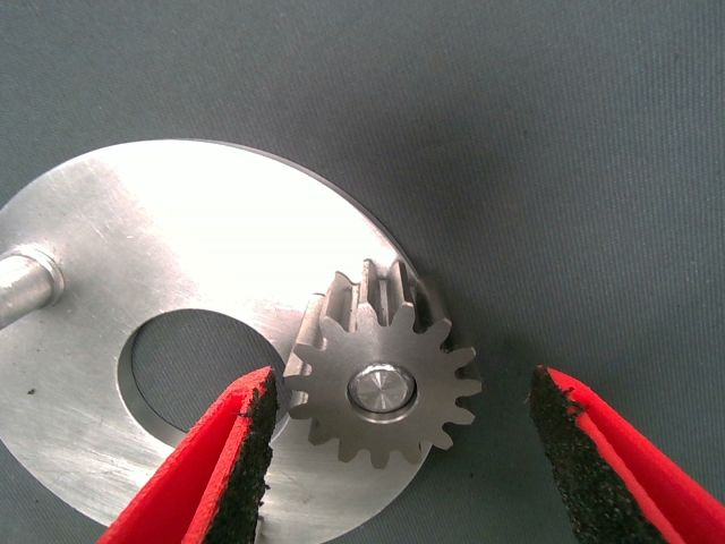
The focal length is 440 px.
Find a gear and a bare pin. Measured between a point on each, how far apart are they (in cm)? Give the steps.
Gear: at (383, 385), depth ≈ 9.0 cm
Bare pin: at (23, 283), depth ≈ 10.0 cm
Difference across the image ≈ 8.6 cm
Depth difference = 10.0 - 9.0 = 1.0 cm
Distance = sqrt(difference across the image^2 + depth difference^2) = sqrt(8.6^2 + 1.0^2) = 8.7 cm
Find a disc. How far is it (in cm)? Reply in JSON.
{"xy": [170, 226], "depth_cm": 10.3}
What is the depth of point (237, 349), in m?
0.12
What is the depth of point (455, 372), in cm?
8.9
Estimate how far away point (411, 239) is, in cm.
11.0
